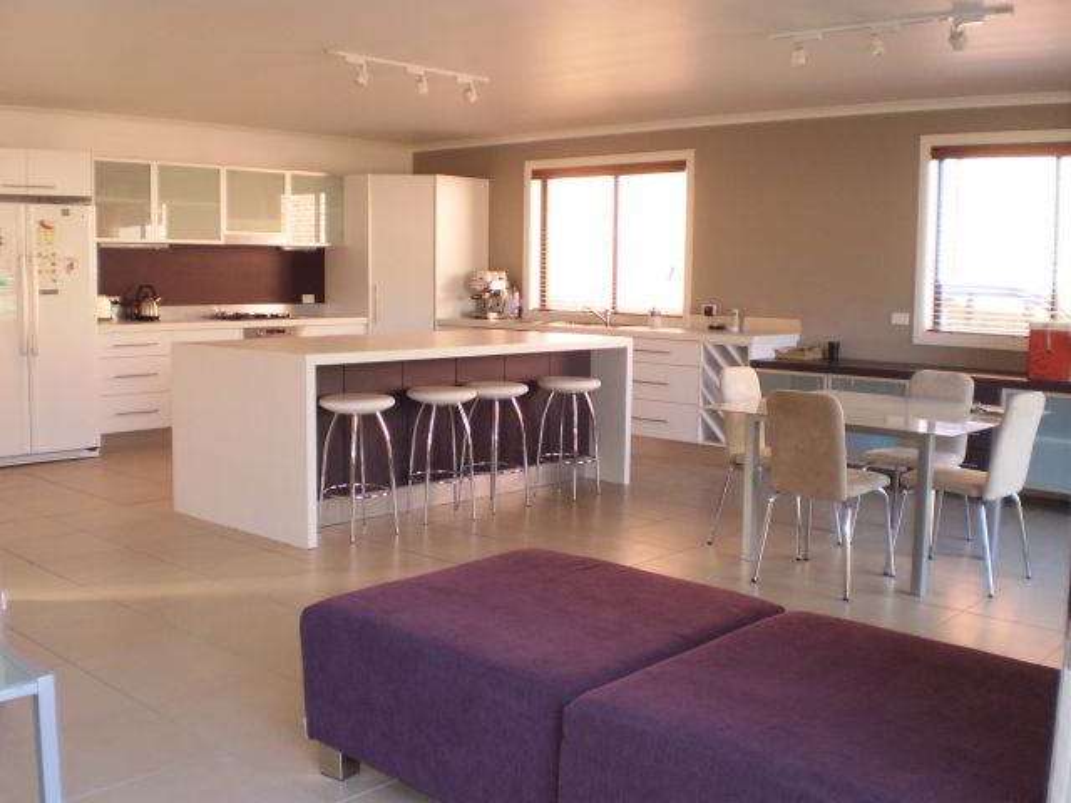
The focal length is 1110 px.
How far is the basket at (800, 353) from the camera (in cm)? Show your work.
Opposite edges: (775, 354), (825, 353)
Physical span ≈ 34.0 cm
Span in the image = √((825 − 775)² + (354 − 353)²) = 50 px
Depth = focal length × physical span ÷ span in the image = 1110 × 34.0 ÷ 50 = 754.8 cm
